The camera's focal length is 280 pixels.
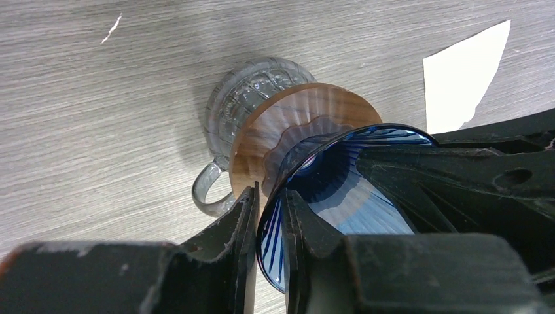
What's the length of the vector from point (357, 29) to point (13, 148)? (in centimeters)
29.6 centimetres.
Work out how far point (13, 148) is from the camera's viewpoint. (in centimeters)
20.4 centimetres.
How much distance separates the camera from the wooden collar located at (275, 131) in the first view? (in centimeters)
15.2 centimetres.
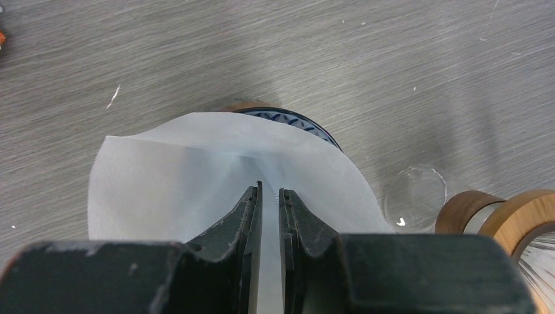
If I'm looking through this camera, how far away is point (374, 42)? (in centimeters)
29.4 centimetres.
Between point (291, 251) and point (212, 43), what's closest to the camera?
Point (291, 251).
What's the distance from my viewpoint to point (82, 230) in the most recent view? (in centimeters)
28.2 centimetres.
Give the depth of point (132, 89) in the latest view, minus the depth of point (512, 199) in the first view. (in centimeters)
17.3 centimetres.
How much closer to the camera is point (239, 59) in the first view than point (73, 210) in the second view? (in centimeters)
4.1 centimetres.
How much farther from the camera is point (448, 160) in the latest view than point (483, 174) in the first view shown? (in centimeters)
24.0 centimetres.
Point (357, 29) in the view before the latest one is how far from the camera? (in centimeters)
26.2 centimetres.
